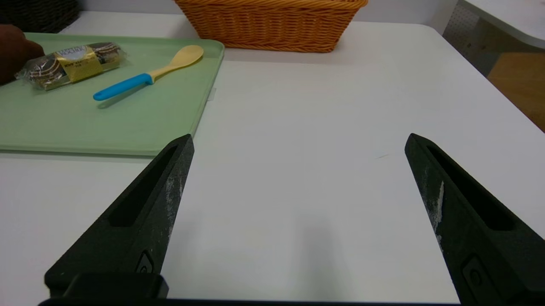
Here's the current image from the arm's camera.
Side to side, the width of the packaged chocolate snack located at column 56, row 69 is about 43 mm.
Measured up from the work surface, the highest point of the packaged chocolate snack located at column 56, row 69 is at 36 mm.
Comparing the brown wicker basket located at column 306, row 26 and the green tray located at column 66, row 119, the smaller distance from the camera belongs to the green tray.
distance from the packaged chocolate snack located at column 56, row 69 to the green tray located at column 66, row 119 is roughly 86 mm
